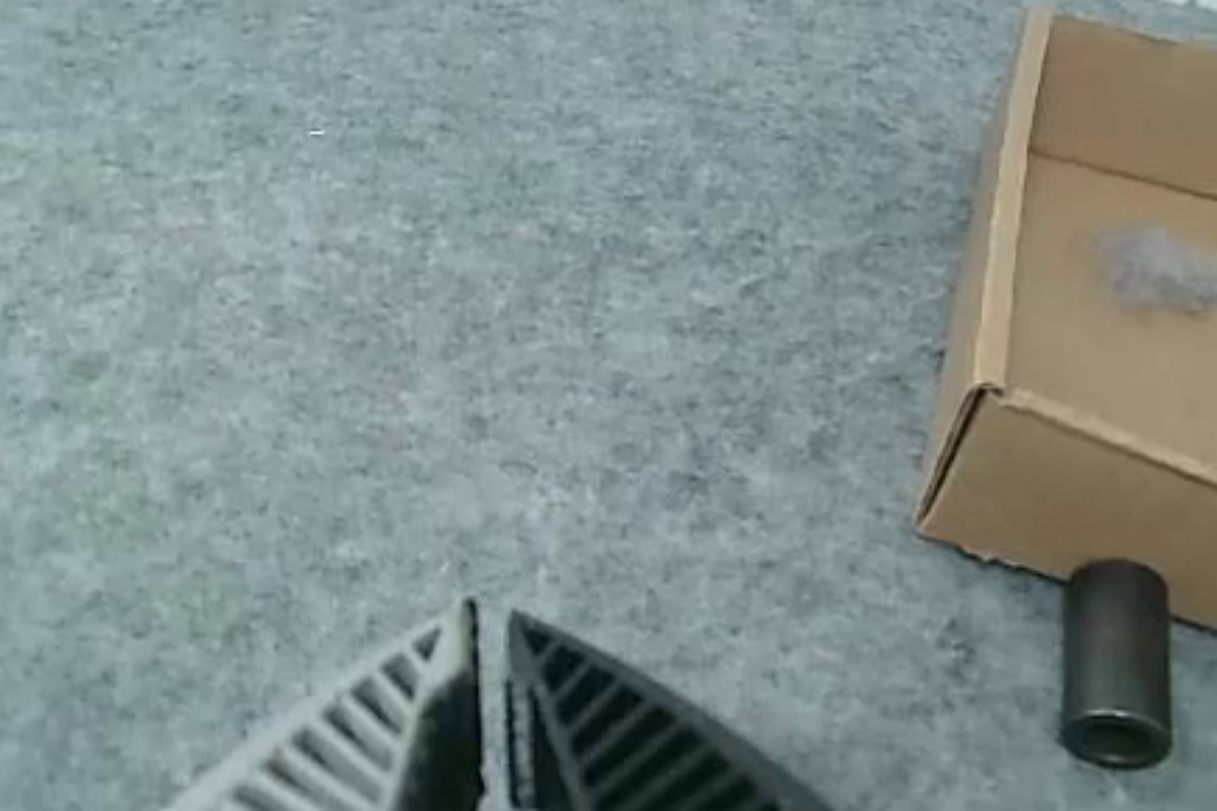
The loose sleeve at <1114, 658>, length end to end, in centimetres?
3.5
